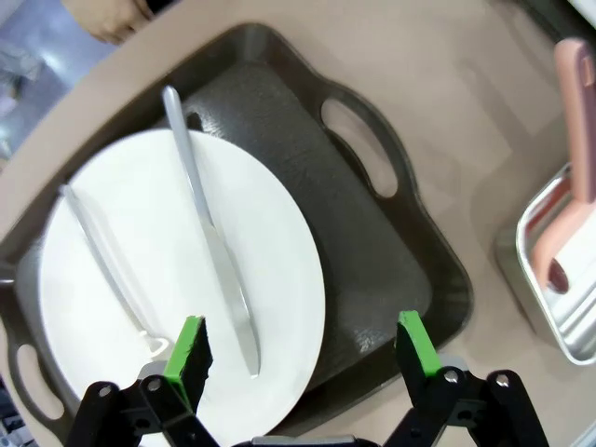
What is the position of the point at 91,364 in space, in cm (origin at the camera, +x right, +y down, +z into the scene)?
(-17.8, 11.8, 24.0)

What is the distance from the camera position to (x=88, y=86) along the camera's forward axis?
0.287 m

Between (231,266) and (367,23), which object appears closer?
(231,266)

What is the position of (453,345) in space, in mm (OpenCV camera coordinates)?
(116, 87, 223)

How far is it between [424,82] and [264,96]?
132 millimetres

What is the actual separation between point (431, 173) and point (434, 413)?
0.197m

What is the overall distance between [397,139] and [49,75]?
73.54 inches

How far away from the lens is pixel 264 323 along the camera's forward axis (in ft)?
0.746

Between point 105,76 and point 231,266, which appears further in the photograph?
point 105,76

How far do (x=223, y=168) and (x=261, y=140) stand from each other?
4.3 cm

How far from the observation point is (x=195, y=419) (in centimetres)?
7.8

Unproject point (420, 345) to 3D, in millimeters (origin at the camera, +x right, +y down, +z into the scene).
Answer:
(44, 41, 110)

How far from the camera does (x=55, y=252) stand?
9.78 inches

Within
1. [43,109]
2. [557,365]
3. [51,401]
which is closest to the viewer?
[557,365]

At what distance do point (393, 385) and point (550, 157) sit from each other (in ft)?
0.748

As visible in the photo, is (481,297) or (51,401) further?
(51,401)

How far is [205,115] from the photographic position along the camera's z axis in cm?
26.4

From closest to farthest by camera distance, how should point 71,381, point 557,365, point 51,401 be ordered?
1. point 557,365
2. point 71,381
3. point 51,401

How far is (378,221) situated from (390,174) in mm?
36

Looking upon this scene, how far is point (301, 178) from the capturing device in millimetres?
250

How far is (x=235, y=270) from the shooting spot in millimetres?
235

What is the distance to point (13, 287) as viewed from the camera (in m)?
0.274

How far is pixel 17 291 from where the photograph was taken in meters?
0.273
